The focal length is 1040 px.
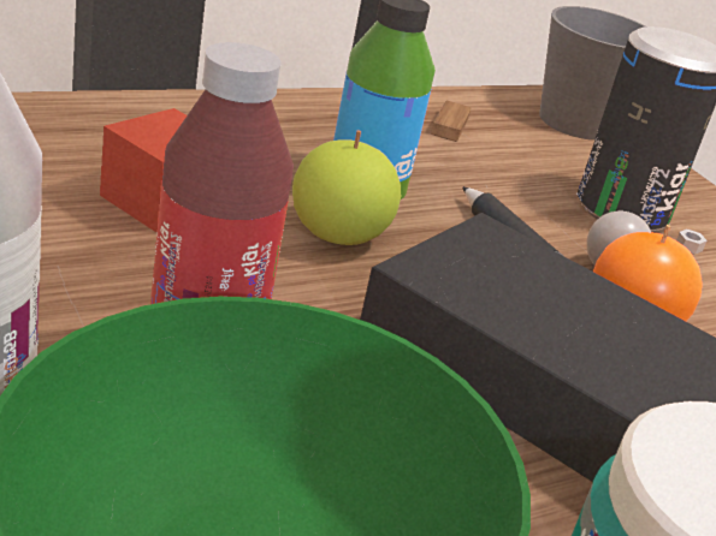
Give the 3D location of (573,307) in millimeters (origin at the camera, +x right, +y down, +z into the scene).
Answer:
(106, 19, 509)

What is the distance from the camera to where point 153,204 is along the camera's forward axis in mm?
569

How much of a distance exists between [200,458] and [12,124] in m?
0.156

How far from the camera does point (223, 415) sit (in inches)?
16.82

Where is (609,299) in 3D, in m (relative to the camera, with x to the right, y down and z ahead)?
(0.128, 0.016, 0.521)

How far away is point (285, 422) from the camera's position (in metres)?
0.431

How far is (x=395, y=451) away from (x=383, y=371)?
3.2cm

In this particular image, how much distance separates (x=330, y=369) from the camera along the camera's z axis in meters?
0.432

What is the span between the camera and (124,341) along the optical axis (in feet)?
1.327

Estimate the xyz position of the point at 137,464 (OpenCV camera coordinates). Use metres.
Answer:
(-0.085, 0.076, 0.405)

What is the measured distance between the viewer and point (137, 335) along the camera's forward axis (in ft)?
1.338

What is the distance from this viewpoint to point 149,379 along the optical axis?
415mm

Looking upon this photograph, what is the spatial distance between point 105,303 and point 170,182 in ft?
0.355

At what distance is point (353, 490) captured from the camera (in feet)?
1.368

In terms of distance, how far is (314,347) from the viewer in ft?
1.415
